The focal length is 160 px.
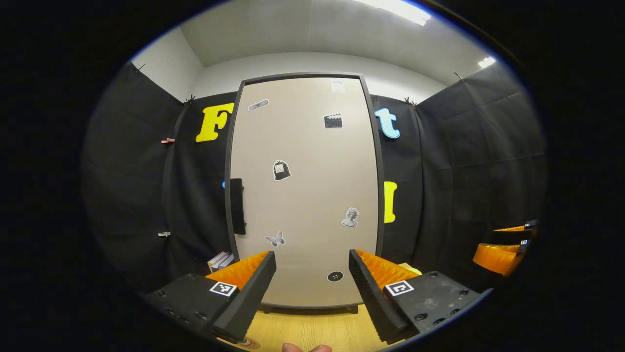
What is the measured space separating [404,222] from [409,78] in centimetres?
132.9

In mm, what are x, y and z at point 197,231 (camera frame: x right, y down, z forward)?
(-729, 388, 748)

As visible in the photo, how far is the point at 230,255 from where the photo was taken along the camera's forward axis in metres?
0.543

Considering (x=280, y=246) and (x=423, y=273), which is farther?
(x=423, y=273)

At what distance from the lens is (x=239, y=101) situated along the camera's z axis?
37.5cm

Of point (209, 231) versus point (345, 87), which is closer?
point (345, 87)

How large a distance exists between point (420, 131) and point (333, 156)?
38.05 inches

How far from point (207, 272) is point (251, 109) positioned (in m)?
1.198

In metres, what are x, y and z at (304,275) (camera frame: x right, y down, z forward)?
(-0.017, 0.285, 0.330)

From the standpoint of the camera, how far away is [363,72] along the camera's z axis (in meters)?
0.910

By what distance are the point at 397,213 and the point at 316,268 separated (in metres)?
0.674

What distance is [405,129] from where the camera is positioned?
0.880 metres

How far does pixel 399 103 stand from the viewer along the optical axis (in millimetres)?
899

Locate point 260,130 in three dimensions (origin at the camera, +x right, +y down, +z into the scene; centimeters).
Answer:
(-12.7, -13.6, 36.2)

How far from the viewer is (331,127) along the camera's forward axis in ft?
1.154

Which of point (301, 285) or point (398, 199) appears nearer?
point (301, 285)

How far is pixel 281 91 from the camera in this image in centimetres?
37.1

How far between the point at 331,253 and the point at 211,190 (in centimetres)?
79.0

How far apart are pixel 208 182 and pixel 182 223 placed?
400 millimetres

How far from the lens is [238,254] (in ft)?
1.124

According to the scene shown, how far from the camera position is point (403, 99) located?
88.1cm
